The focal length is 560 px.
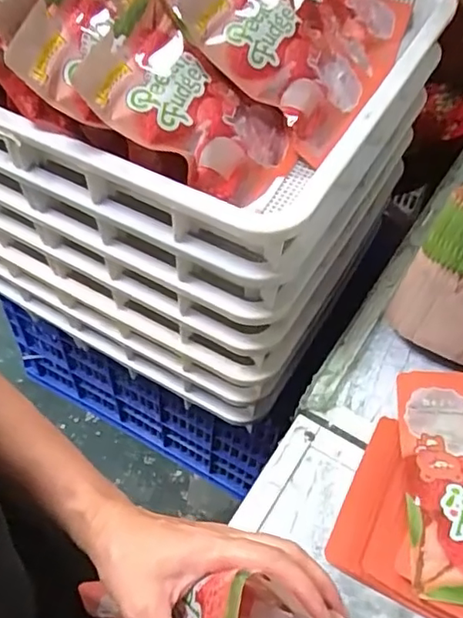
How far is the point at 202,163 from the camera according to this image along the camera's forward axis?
53.4cm

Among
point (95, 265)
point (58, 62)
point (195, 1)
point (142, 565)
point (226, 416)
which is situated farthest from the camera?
point (226, 416)

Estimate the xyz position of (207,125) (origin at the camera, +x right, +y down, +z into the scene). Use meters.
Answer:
(-0.024, -0.170, 0.531)

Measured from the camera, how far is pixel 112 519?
1.229ft

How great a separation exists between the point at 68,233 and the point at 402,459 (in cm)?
43.4

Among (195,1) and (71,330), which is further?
(71,330)

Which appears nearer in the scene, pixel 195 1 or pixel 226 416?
pixel 195 1

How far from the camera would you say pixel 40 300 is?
2.749 feet

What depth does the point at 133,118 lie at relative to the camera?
51.3cm

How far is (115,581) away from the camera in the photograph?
34.5cm

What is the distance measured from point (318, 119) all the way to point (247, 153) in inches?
3.64

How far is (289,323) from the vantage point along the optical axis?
2.178 ft

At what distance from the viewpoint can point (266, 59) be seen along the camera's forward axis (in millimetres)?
577

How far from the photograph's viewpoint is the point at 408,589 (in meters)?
0.471

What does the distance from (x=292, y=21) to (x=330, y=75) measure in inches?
2.62

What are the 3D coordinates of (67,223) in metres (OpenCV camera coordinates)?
(-0.192, -0.099, 0.647)

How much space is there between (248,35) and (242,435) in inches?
25.26

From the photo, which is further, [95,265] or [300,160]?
[95,265]

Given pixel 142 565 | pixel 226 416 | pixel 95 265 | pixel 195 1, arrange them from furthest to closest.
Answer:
pixel 226 416, pixel 95 265, pixel 195 1, pixel 142 565

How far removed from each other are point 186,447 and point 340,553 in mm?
684

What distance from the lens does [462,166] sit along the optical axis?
846 mm

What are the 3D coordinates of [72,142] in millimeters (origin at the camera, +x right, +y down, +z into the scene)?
(-155, -159, 539)

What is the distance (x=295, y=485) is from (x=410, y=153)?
0.703 metres
